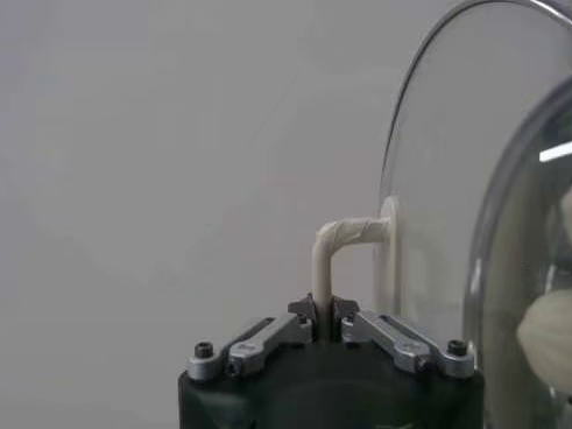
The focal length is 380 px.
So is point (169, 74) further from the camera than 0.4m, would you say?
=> Yes
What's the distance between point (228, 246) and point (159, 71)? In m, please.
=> 0.301m
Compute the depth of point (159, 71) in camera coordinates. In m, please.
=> 0.608m
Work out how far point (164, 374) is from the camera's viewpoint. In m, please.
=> 0.529m
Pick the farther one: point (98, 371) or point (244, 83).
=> Point (244, 83)
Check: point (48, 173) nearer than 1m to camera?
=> Yes
